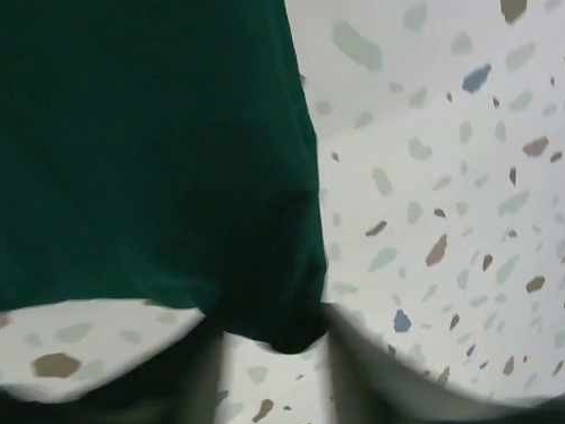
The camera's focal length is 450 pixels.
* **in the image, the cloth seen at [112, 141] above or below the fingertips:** above
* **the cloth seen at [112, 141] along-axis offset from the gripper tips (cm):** 6.9
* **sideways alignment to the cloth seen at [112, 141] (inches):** left by 2.6
